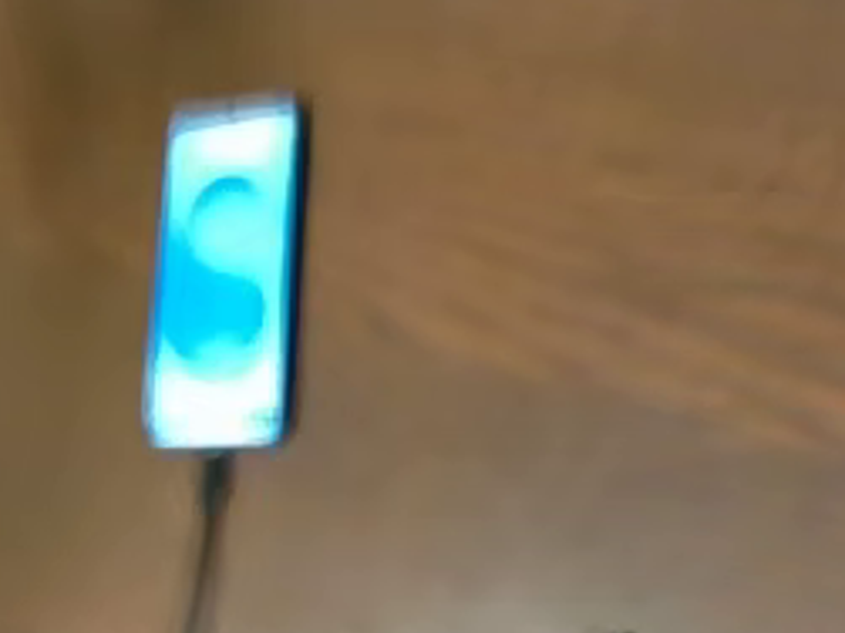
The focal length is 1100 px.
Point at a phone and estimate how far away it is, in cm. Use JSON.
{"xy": [233, 180], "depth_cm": 51.2}
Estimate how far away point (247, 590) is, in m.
0.484
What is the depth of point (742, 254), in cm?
42.2
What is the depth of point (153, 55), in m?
0.558
